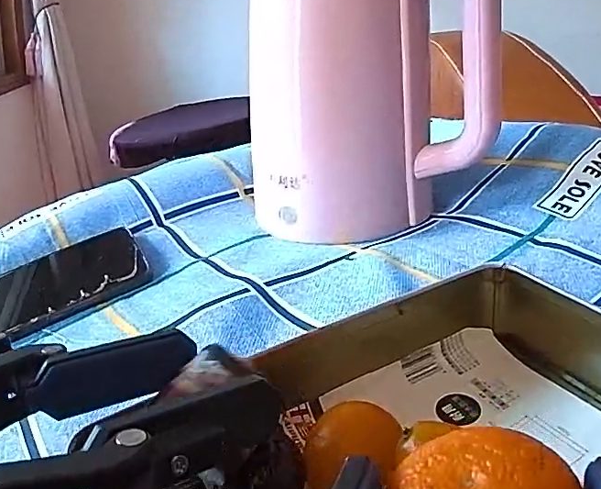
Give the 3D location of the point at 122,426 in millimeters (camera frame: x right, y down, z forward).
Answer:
(-42, 38, 119)

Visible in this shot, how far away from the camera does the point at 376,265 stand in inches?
13.51

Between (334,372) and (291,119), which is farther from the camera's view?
(291,119)

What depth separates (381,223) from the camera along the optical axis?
1.286 feet

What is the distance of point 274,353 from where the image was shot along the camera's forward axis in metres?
0.20

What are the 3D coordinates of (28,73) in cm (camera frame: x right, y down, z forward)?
(-103.6, -63.1, 183.8)

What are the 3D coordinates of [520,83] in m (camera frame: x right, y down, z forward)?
(0.440, -0.352, 1.088)

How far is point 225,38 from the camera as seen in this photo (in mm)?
2181

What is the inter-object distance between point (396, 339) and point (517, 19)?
2.25 metres

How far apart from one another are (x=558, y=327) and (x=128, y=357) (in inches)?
6.74

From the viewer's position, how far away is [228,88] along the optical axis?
2.26m

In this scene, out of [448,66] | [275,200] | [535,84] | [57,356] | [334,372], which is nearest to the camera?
[57,356]

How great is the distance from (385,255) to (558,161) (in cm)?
16.1

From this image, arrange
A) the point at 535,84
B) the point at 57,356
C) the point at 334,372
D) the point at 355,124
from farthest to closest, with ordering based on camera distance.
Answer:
the point at 535,84
the point at 355,124
the point at 334,372
the point at 57,356

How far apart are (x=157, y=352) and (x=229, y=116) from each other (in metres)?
1.72

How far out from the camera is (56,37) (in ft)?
5.96

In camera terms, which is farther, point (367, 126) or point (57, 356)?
point (367, 126)

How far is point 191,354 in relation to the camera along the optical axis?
0.18 metres

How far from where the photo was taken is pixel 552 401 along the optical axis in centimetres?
21.2

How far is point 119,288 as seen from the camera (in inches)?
14.55

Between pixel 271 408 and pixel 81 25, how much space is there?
243.7cm

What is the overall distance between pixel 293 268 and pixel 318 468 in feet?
0.63

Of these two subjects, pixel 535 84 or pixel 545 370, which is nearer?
pixel 545 370
